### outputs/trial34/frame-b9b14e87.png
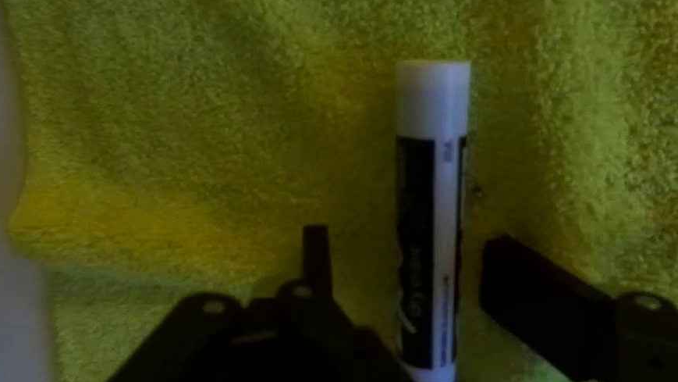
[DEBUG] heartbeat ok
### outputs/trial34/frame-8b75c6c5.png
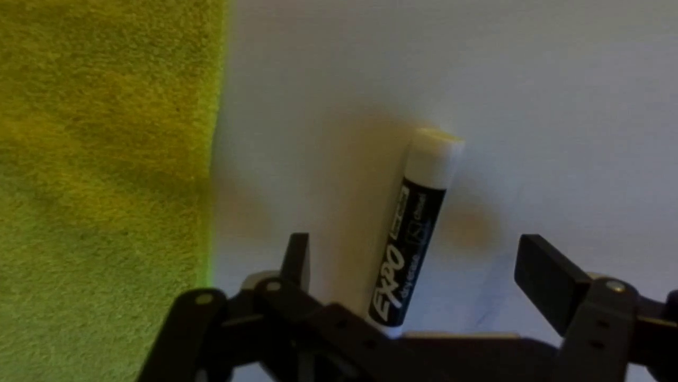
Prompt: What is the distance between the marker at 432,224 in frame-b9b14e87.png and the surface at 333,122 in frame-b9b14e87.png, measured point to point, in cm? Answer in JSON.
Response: {"answer_cm": 4.0}

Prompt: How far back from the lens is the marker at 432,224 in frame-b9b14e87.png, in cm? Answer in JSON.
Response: {"answer_cm": 14.2}

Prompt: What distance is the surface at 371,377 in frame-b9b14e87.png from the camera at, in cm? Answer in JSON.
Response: {"answer_cm": 9.1}

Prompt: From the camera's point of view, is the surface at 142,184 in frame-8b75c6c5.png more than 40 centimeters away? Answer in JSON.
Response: {"answer": false}

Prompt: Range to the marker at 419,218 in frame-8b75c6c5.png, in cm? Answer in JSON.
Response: {"answer_cm": 15.3}

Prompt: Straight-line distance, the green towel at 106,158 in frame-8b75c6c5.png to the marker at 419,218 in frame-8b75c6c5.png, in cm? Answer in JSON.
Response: {"answer_cm": 12.7}

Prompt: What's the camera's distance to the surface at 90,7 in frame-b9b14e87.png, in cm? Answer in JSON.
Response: {"answer_cm": 17.1}

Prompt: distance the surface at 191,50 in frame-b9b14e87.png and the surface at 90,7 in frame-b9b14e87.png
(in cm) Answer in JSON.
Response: {"answer_cm": 3.6}

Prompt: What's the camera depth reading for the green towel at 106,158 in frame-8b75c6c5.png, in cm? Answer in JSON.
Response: {"answer_cm": 15.5}

